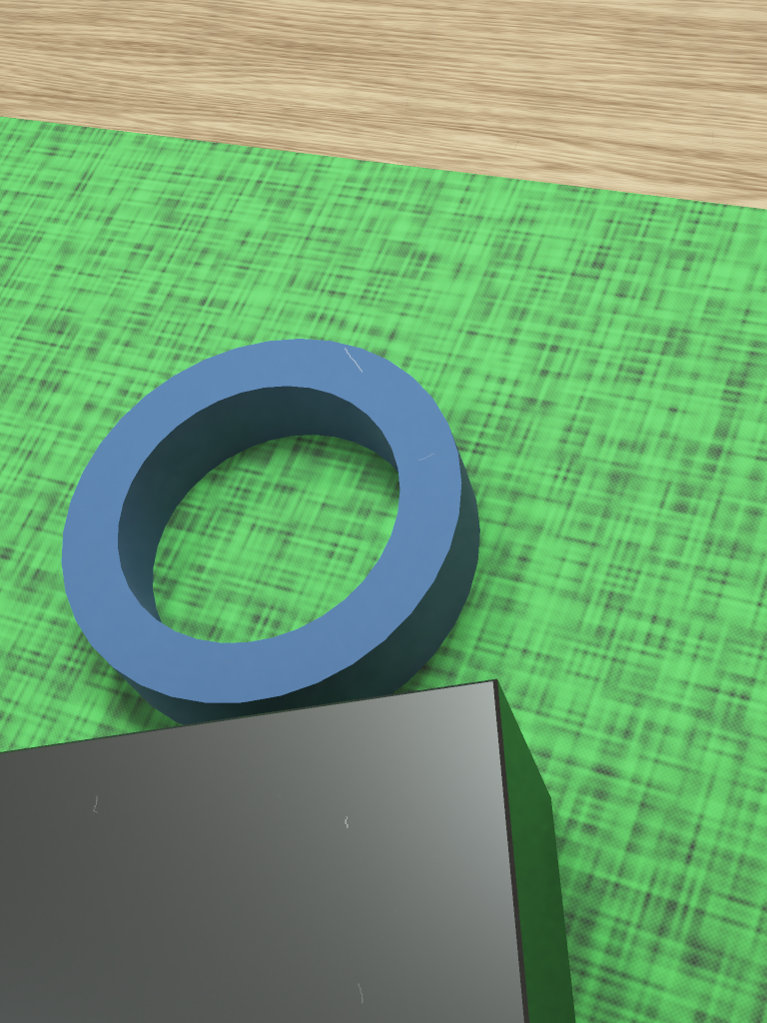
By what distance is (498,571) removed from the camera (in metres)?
0.368

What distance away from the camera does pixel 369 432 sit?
38.6cm

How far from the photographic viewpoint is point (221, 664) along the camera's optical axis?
34.7 cm

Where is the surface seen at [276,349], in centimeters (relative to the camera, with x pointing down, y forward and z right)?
(-4.4, 39.3, -2.9)

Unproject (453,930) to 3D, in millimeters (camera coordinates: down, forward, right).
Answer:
(74, 253, 12)

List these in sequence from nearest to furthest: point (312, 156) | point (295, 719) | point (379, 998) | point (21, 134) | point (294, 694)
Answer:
point (379, 998) → point (295, 719) → point (294, 694) → point (312, 156) → point (21, 134)

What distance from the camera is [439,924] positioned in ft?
0.835

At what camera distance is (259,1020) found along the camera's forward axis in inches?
10.00

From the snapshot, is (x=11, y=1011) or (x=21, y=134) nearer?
(x=11, y=1011)

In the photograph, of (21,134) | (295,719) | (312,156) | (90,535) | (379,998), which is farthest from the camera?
(21,134)

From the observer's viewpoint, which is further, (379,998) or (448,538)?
(448,538)

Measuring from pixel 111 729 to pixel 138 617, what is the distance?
0.113 feet

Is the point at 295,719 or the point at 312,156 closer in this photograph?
the point at 295,719

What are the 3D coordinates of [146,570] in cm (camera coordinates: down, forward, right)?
(1.6, 39.0, -6.4)

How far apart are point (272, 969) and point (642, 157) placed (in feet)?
3.606

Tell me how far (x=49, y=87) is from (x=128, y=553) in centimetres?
125.4

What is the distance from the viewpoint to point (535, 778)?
12.22 inches

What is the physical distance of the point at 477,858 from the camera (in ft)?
0.849

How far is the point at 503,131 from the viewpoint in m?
1.313

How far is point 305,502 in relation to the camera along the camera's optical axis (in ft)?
1.294

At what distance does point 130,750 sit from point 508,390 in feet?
0.525

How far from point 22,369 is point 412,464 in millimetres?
150

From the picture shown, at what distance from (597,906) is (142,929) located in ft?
0.348
